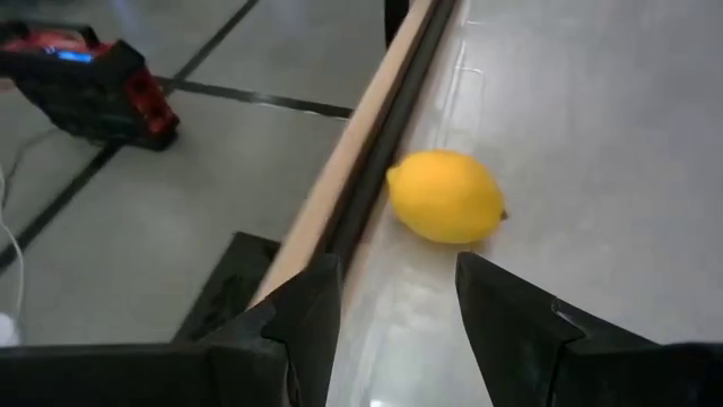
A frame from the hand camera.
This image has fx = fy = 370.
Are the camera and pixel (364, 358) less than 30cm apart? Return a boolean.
True

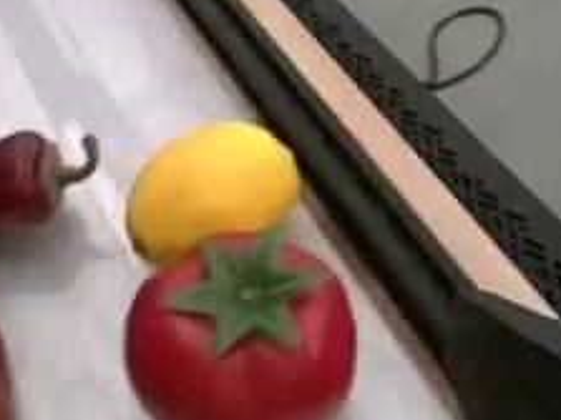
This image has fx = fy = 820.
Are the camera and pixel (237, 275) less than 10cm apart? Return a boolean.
False

